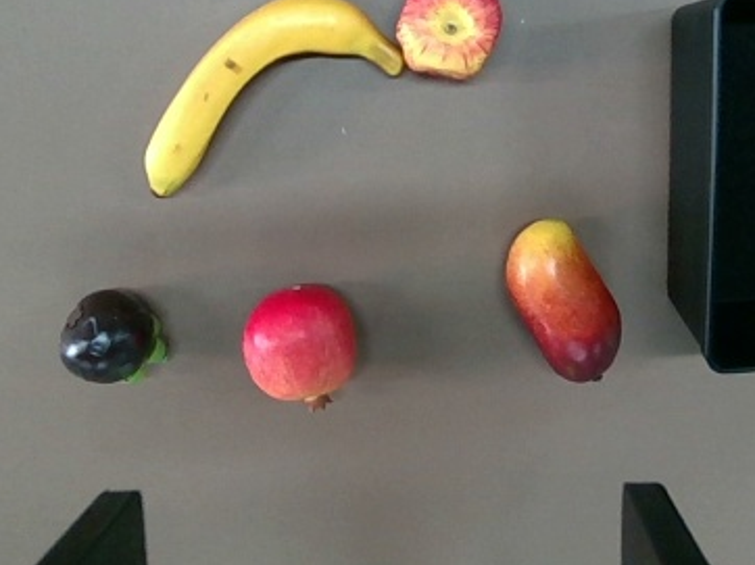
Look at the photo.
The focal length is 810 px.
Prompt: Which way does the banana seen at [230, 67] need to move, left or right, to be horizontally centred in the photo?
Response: right

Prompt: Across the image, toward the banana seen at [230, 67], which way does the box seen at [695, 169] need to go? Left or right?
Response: left

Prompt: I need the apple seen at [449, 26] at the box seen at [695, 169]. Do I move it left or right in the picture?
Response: right

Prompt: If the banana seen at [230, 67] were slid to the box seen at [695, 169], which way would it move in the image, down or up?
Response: down

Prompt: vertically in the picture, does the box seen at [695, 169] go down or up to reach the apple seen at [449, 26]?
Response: up

